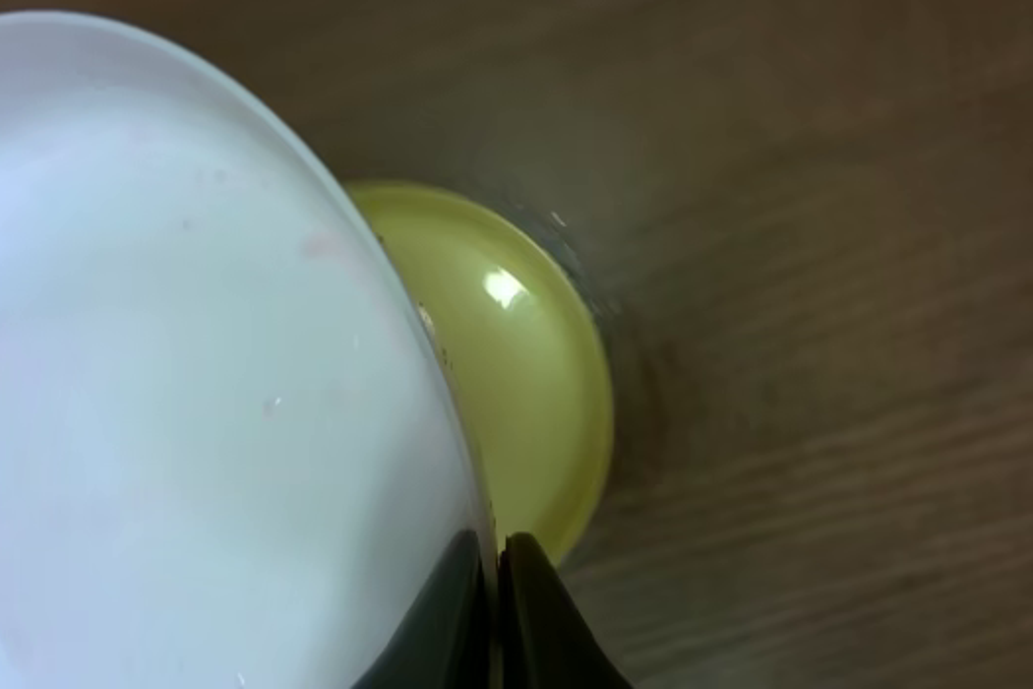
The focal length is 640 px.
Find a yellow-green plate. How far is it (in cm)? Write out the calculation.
Position in the image: (528, 375)
Edge pixels: (442, 191), (586, 522)
Apparent size = sqrt((586 - 442)**2 + (522 - 191)**2) = 361 px
True size ~ 15.1 cm
Depth = focal length * true size / apparent size = 640 * 15.1 / 361 = 26.8 cm
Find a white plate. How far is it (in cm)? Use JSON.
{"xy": [144, 375], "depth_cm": 11.3}
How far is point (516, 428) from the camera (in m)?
0.272
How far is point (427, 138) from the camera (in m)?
0.286
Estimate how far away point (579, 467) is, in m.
0.271
